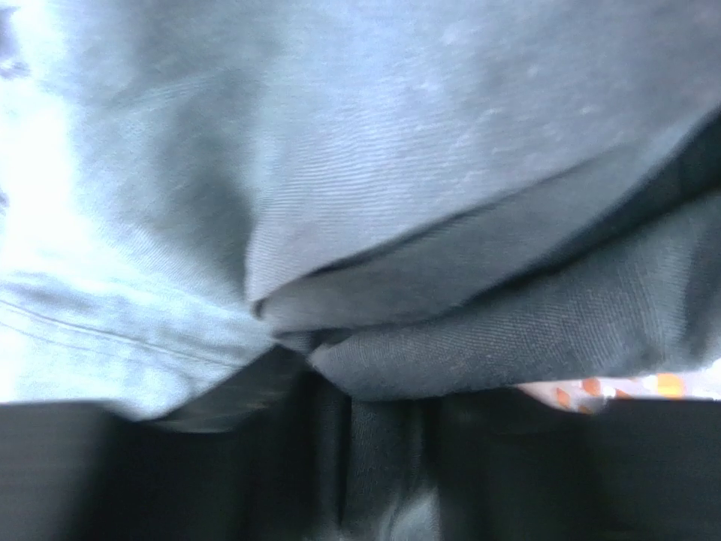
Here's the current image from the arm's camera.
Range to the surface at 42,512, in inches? It's roughly 1.3 inches from the lens.
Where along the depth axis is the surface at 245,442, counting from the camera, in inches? Somewhere near 2.5 inches.
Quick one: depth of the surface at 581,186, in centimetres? Maybe 8.3 centimetres.
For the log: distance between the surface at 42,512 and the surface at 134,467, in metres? It's about 0.011 metres.
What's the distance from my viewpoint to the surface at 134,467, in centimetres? Roughly 4.2 centimetres from the viewpoint.
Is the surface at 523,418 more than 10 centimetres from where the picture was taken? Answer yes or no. no
